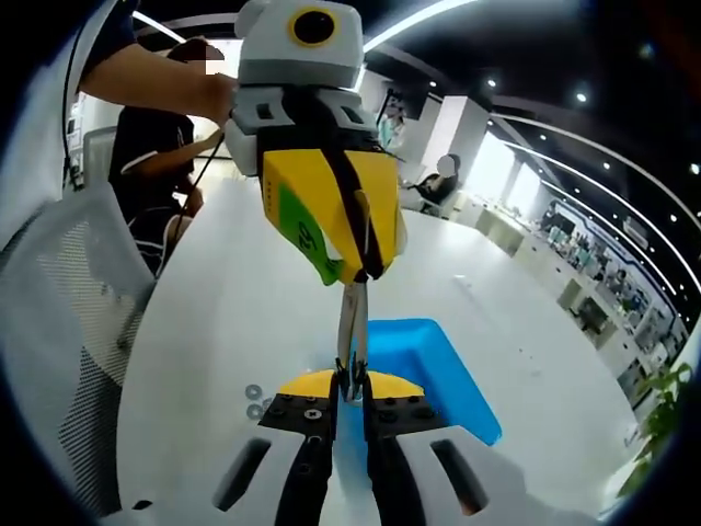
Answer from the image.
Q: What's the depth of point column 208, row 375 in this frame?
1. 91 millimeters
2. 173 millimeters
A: 2.
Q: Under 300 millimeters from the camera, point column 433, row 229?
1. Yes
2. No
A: 2.
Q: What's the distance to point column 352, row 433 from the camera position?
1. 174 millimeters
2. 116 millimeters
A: 1.
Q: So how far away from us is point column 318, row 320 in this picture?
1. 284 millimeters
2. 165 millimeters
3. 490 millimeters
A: 1.
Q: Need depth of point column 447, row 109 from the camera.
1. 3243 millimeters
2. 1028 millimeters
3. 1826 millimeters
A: 1.
